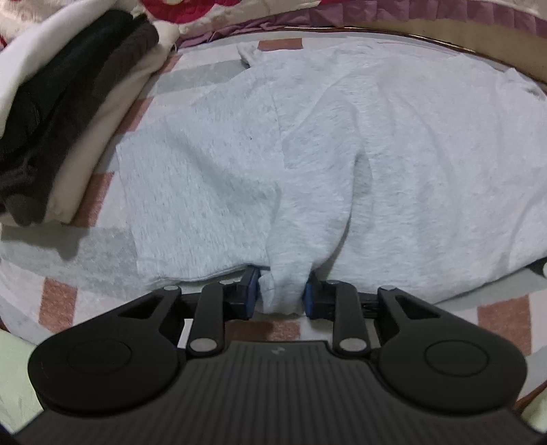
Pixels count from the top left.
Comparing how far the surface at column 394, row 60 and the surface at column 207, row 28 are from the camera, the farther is the surface at column 207, row 28.
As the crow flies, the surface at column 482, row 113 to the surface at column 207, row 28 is 46.4 centimeters.
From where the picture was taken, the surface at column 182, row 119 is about 25.2 centimeters away.
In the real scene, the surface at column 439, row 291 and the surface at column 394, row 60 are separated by 29.9 centimeters, point to point.
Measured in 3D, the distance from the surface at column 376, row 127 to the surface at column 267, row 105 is 10.4 centimeters.
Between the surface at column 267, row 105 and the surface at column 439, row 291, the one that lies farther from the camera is the surface at column 267, row 105.
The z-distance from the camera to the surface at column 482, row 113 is 22.1 centimeters.
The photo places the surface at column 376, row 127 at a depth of 20.4 centimeters.
